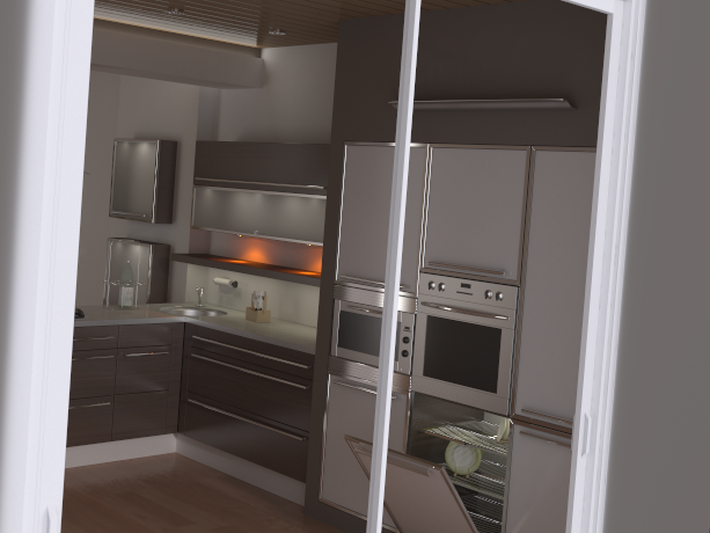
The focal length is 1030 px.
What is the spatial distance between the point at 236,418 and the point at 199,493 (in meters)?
0.50

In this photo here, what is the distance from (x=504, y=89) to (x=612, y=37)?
3.61 ft

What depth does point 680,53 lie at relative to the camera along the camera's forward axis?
12.7ft

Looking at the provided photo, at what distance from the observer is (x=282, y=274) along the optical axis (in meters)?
6.28

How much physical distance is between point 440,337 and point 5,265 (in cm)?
316

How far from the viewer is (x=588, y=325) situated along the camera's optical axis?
3725 mm

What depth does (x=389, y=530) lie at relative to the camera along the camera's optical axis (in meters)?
5.24

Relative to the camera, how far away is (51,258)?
216 centimetres

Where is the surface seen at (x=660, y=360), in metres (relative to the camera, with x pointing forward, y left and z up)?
(4.00, -1.16, -0.36)

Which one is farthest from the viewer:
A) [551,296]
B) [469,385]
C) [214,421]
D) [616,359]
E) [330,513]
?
[214,421]

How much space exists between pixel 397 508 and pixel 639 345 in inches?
65.5

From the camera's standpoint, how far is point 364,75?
5.36m

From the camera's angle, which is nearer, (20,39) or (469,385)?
(20,39)

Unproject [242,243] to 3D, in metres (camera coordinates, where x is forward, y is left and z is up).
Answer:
(7.02, 0.77, 0.15)

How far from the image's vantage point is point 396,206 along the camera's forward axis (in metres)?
2.94

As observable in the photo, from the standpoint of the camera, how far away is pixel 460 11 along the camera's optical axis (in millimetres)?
4903

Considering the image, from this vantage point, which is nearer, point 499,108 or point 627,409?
point 627,409

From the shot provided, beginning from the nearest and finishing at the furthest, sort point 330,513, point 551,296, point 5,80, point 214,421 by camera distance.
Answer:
point 5,80 → point 551,296 → point 330,513 → point 214,421

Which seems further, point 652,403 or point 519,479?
point 519,479

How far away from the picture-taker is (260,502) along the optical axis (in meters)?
5.83

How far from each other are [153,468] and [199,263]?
139 cm

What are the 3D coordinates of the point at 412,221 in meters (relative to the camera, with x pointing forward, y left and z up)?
(5.14, -0.29, 0.22)

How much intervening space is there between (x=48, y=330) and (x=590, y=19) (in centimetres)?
303
